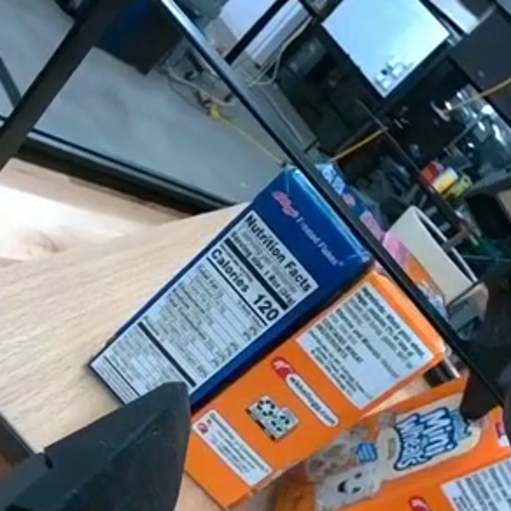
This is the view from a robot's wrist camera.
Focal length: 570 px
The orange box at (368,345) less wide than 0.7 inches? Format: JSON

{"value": false}

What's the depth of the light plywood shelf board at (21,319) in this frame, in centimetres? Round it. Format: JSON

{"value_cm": 23}

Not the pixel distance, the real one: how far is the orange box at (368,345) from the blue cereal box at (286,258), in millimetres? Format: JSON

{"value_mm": 41}

